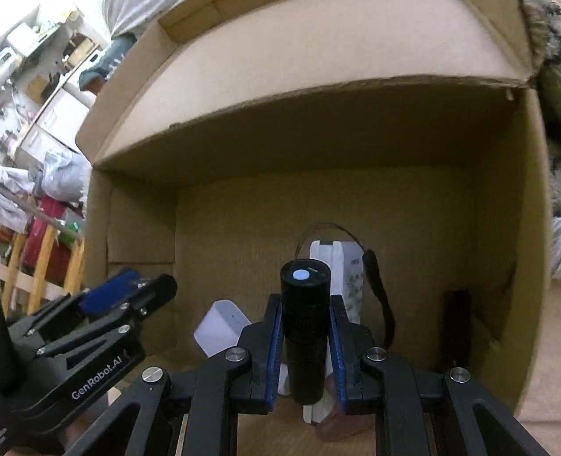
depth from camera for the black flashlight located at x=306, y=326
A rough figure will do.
10 cm
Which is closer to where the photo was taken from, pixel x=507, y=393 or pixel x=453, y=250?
pixel x=507, y=393
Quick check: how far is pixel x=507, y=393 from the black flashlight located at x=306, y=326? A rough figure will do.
9 cm
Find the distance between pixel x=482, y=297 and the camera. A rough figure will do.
12 cm
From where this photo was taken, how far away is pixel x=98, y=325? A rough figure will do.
12 cm
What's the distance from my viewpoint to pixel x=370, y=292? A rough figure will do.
17 cm
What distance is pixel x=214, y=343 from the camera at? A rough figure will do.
20 cm
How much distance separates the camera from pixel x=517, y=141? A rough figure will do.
7 cm
